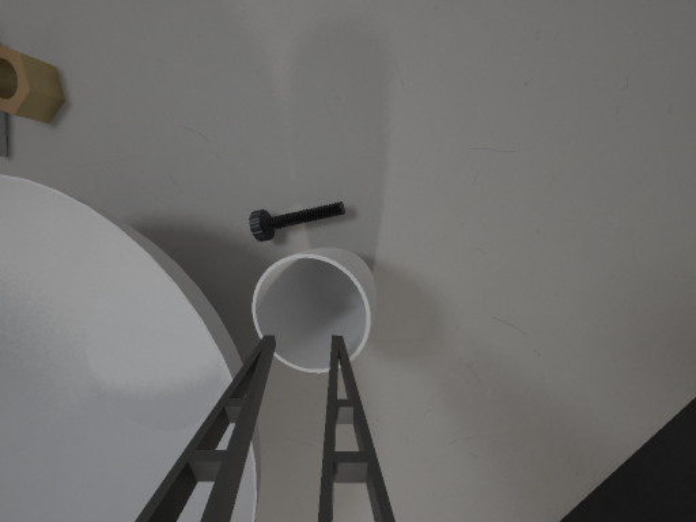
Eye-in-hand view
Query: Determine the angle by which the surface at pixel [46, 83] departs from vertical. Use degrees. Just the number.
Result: 0
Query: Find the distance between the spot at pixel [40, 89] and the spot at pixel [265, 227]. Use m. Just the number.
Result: 0.177
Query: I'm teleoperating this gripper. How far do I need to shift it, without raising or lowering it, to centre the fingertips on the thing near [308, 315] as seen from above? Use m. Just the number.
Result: 0.006
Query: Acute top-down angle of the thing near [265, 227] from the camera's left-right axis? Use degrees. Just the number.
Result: 12
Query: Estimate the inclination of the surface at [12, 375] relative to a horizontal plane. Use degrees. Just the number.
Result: 42
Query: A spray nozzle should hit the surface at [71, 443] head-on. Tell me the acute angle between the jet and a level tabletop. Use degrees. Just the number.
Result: 50
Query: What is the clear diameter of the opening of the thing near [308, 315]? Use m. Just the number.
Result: 0.049
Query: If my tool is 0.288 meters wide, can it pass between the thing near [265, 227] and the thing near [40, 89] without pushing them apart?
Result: no
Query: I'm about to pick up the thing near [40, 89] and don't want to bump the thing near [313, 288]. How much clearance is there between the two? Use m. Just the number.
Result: 0.206
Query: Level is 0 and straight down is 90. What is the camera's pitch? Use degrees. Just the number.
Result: 74
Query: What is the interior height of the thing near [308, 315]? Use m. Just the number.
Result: 0.062
